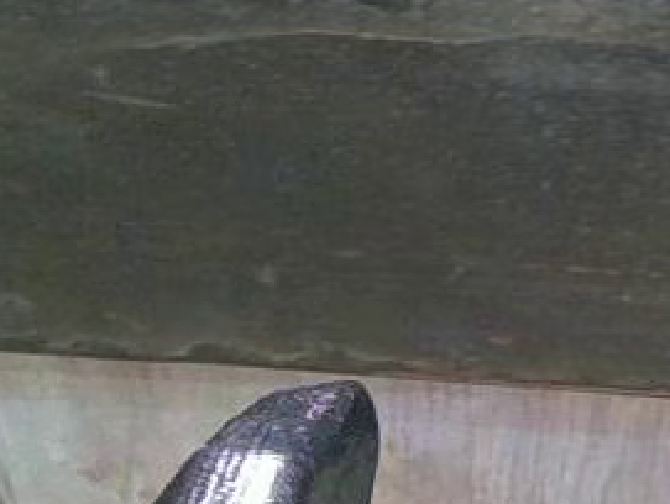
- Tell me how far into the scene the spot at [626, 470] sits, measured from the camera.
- Around 8.4 in.
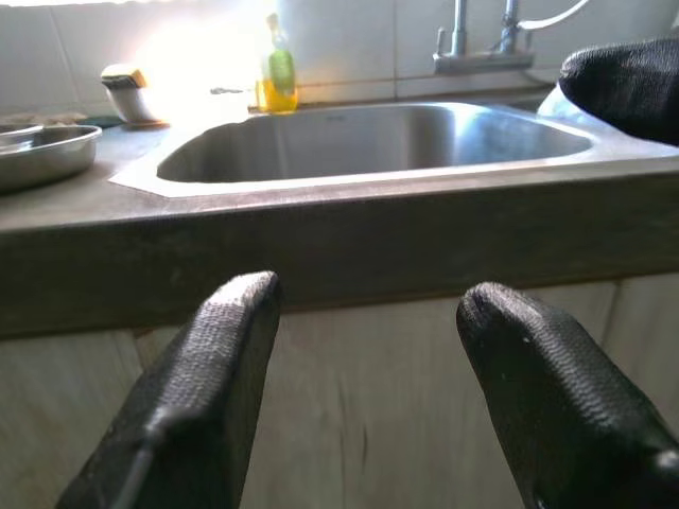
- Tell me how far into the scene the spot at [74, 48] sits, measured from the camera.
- Around 28.4 in.
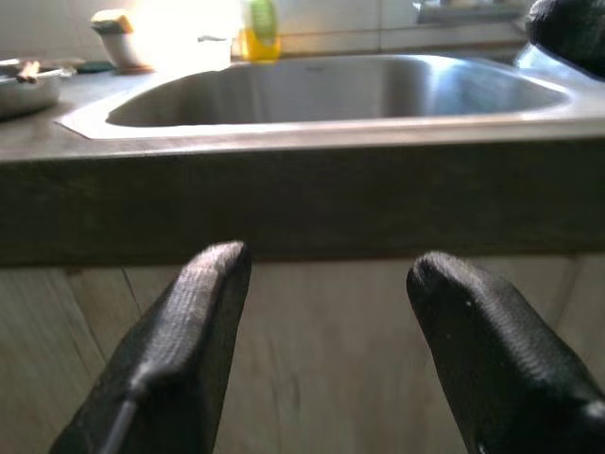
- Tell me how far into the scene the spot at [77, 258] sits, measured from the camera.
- Around 10.5 in.
